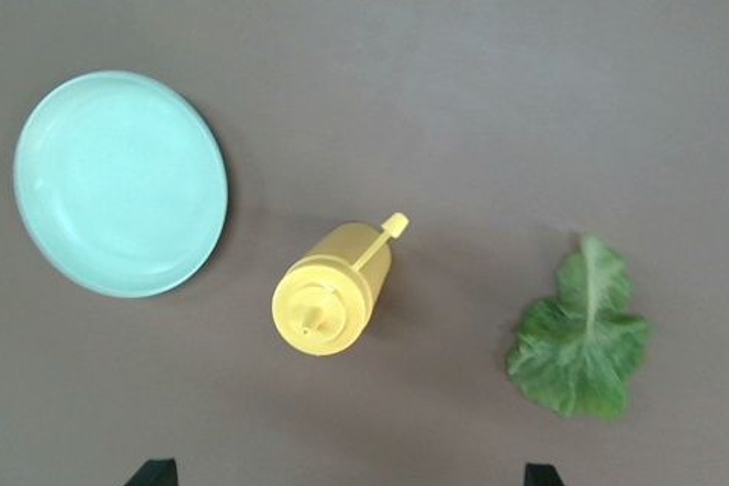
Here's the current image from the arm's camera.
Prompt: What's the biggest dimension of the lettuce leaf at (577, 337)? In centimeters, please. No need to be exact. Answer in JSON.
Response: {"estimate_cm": 15}

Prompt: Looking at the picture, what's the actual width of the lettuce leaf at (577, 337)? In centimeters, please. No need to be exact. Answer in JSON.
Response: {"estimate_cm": 11}

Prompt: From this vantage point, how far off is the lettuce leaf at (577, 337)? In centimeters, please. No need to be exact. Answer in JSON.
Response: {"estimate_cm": 50}

